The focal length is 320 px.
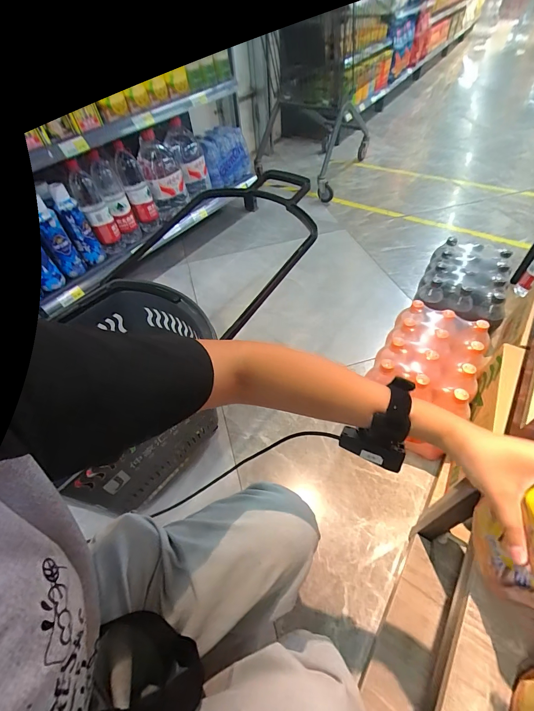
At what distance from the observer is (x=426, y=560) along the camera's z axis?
0.655m

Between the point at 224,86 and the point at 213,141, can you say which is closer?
the point at 224,86

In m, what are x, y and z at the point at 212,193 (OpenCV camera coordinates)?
(-0.150, -0.450, 0.890)

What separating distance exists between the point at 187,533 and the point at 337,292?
3.821 ft

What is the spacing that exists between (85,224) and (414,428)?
50.46 inches

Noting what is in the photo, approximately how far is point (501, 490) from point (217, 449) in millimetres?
728

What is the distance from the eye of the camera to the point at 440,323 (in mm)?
866

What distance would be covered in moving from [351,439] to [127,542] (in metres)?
0.312

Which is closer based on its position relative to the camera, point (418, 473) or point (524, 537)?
point (524, 537)

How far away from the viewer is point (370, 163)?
228.2 cm

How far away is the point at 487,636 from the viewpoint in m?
0.321

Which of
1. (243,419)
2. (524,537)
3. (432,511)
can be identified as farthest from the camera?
(243,419)

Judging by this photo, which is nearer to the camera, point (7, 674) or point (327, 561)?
point (7, 674)

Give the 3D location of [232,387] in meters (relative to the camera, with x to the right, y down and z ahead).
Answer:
(-0.033, 0.031, 0.310)

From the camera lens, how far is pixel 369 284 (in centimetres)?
139.0

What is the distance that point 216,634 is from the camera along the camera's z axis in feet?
1.248

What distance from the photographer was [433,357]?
0.759 meters

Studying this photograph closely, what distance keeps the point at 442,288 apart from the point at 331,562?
80.8cm

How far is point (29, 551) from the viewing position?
199 millimetres

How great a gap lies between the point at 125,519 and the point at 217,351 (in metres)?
0.291

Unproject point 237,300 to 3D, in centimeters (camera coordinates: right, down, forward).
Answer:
(-13.3, -24.7, 143.7)

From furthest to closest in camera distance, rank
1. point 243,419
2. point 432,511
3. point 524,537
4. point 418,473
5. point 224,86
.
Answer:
point 224,86 > point 243,419 > point 418,473 > point 432,511 > point 524,537

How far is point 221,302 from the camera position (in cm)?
149.0
